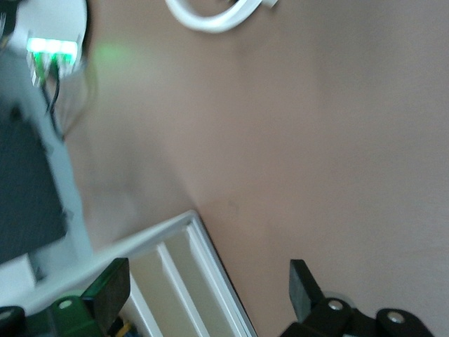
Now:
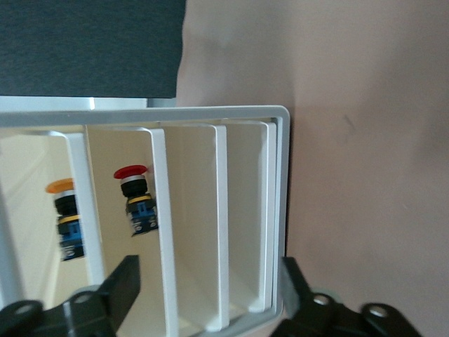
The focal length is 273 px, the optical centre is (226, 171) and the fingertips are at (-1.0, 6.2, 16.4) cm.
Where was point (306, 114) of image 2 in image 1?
[207, 208]
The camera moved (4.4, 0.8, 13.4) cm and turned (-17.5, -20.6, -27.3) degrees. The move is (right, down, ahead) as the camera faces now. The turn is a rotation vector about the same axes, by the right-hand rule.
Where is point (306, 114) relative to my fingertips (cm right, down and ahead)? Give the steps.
Same point in image 1: (207, 208)
Lens distortion: small
Without the rotation = (207, 208) rotated by (17.5, 20.6, 27.3) degrees = (309, 137)
Shift in y = 137 − 114 = 23 px
Pixels from centre = 137 − 171 = -34 px
Depth = (focal length × move down − pixels from centre × move ahead) / shift = (273 × 0.8 − (-34) × 13.4) / 23 = (218.4 − (-455.6)) / 23 = 674 / 23 = 29.3 cm
Right of the camera = (x − centre x) × depth / focal length = (306 − 226) × 29.3 / 273 = 8.6 cm
Down from the camera = (y − centre y) × depth / focal length = (114 − 171) × 29.3 / 273 = -6.1 cm
Offset = (right, down, depth) − fingertips = (8.6, -6.1, 29.3) − (-1.0, 6.2, 16.4) = (9.6, -12.3, 12.9) cm
Is that point where the fingertips would close? no
